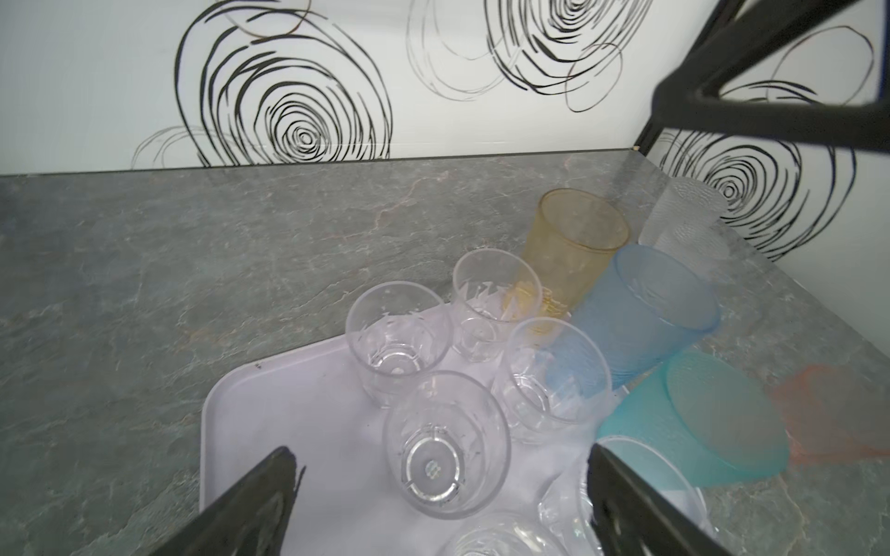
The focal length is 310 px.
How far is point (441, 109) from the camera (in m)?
0.57
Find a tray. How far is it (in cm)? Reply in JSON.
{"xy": [295, 400], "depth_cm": 28.6}
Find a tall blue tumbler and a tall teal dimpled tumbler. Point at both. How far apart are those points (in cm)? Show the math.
Tall blue tumbler: pixel (647, 309), depth ~ 21.3 cm
Tall teal dimpled tumbler: pixel (700, 412), depth ~ 20.7 cm
Offset across the image ~ 7.0 cm
Depth offset = 21.3 - 20.7 = 0.6 cm
Distance = sqrt(offset across the image**2 + depth offset**2) = sqrt(7.0**2 + 0.6**2) = 7.0 cm
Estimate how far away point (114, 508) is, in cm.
22.7
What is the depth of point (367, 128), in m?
0.56
